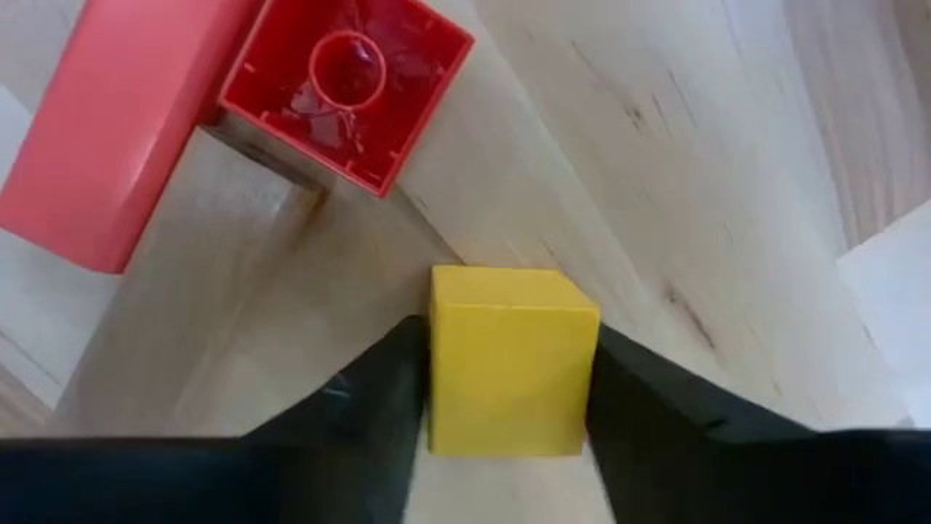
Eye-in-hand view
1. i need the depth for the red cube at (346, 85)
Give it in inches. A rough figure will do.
I'd say 3 in.
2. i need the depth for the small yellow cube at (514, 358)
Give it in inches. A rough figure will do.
I'd say 3 in.
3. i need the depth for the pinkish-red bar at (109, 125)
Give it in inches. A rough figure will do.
I'd say 3 in.
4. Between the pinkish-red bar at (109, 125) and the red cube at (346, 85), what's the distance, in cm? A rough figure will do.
Roughly 4 cm in a straight line.
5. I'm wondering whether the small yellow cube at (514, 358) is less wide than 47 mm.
yes
